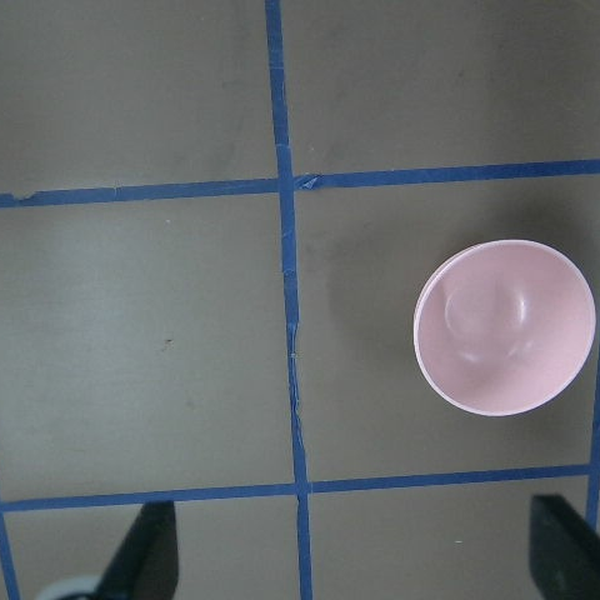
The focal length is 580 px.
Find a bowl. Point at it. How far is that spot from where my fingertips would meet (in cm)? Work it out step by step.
Where the fingertips would meet: at (349, 511), depth ~ 16.0 cm
Bowl: at (505, 313), depth ~ 42.5 cm
Forward = object depth - fingertip depth = 42.5 - 16.0 = 26.5 cm
Right of the fingertips ~ 13.4 cm
Down from the fingertips ~ -5.0 cm
Straight-line distance = sqrt(forward**2 + right**2 + down**2) = sqrt(26.5**2 + 13.4**2 + (-5.0)**2) = 30.1 cm
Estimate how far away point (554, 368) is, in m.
0.399
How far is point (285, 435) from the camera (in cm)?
45.0
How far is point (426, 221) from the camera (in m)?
0.413
